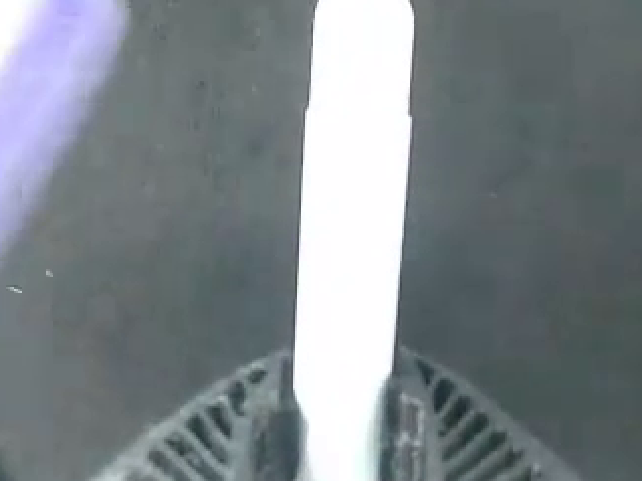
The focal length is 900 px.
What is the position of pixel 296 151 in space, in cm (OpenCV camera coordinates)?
(-0.8, -3.0, 30.3)

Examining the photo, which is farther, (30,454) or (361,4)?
(30,454)

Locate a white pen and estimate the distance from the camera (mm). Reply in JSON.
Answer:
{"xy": [359, 183], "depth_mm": 129}

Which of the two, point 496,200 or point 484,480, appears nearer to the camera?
point 484,480

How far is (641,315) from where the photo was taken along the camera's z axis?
0.884ft

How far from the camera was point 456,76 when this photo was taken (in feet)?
0.954

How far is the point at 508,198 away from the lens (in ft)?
0.929

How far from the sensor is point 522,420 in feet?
0.905

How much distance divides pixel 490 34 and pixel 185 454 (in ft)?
0.699

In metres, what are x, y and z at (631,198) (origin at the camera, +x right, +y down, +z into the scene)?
(0.096, -0.013, 0.273)

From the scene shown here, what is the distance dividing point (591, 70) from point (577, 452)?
0.120 metres

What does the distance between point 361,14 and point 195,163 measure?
190 millimetres

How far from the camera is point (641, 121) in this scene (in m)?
0.275

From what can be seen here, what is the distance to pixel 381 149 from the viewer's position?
130 mm

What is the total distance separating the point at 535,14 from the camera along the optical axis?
286 mm

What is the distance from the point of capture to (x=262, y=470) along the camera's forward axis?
0.122 metres

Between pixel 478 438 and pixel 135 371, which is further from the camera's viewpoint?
pixel 135 371

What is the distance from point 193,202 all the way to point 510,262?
0.358ft
